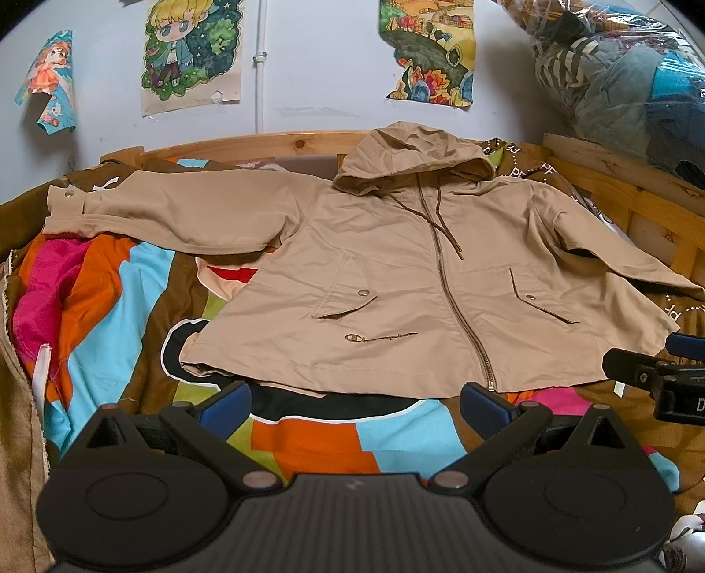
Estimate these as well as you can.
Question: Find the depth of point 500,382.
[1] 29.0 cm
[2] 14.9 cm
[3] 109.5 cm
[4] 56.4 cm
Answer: [1] 29.0 cm

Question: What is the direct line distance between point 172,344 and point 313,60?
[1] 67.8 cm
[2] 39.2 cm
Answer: [1] 67.8 cm

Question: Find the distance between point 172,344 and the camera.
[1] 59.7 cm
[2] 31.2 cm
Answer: [2] 31.2 cm

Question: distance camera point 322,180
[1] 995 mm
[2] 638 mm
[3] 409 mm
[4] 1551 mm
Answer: [2] 638 mm

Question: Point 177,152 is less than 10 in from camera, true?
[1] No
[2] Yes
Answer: [1] No

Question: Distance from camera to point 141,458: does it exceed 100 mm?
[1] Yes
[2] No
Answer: [2] No

